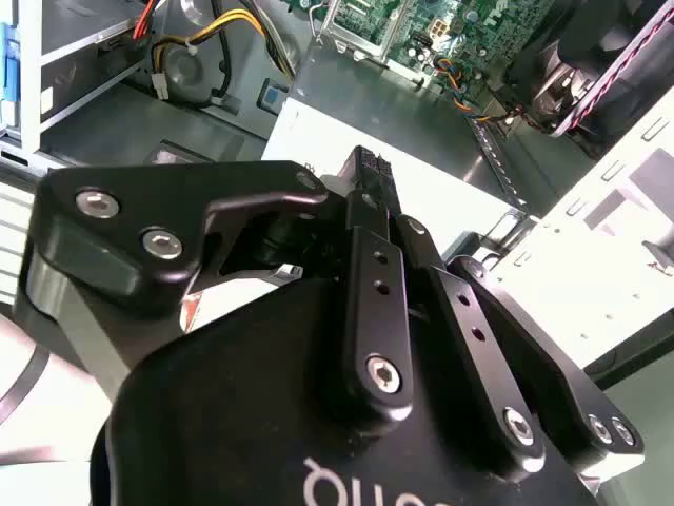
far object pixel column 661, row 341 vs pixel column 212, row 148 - Pixel column 661, row 341.
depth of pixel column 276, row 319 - 0.080 m.
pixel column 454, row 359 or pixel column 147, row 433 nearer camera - Pixel column 147, row 433.
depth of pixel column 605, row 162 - 0.186 m.
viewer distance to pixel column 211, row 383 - 0.062 m.
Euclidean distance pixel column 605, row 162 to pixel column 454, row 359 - 0.153 m.
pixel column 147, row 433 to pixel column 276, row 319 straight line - 0.031 m.
